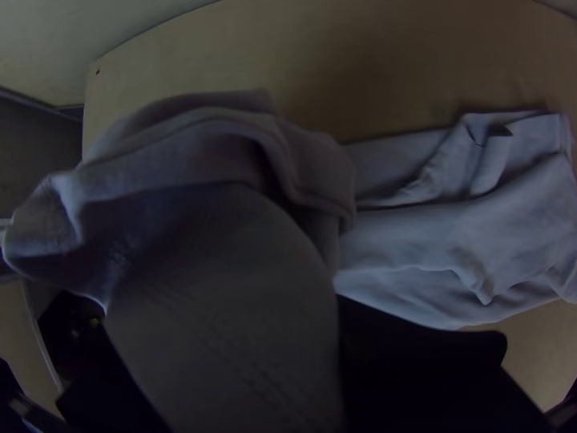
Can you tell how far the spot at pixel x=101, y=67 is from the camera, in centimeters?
28.3 centimeters
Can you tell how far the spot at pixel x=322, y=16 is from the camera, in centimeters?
24.2 centimeters
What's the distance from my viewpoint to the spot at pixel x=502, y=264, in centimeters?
21.8 centimeters
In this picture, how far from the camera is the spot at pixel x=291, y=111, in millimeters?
247 millimeters
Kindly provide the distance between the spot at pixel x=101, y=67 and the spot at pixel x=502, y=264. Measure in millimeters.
554 millimeters
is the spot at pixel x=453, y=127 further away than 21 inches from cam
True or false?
false
